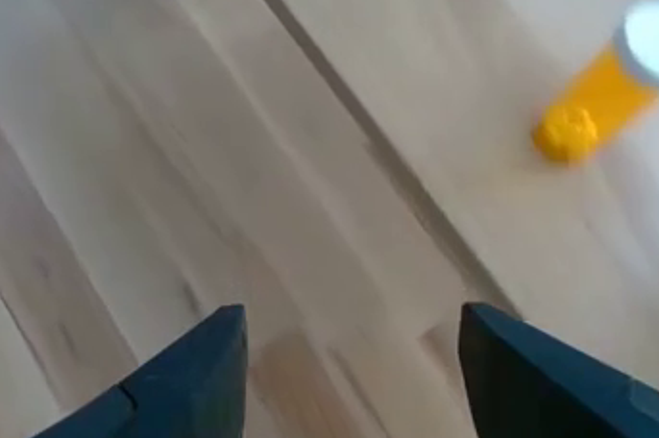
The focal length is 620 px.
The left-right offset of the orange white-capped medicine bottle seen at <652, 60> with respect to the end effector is 0.089 metres right.
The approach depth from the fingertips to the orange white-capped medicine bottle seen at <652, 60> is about 0.086 metres.
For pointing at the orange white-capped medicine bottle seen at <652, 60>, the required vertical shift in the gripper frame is up.
